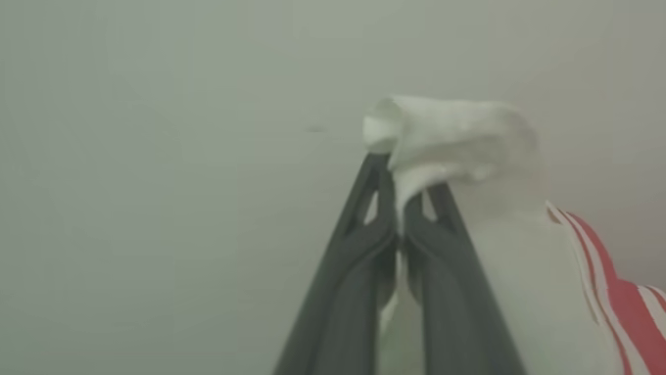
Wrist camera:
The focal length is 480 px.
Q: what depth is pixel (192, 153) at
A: 12.3 inches
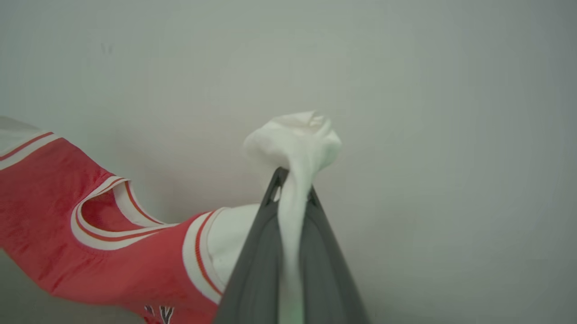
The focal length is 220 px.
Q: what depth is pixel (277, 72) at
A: 8.9 inches
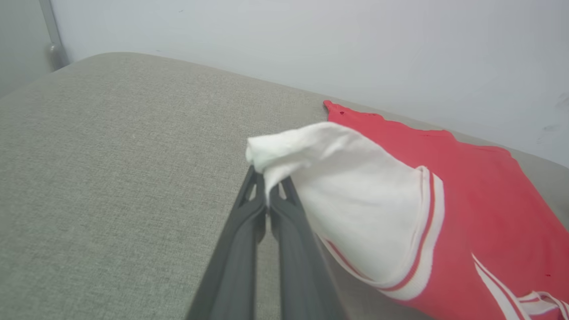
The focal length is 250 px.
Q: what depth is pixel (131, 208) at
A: 8.1 inches
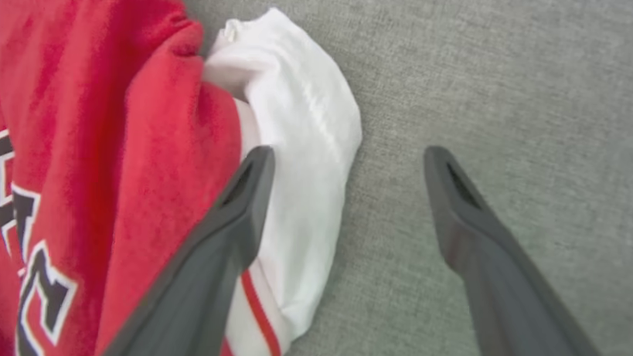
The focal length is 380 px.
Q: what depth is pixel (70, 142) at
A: 4.5 inches
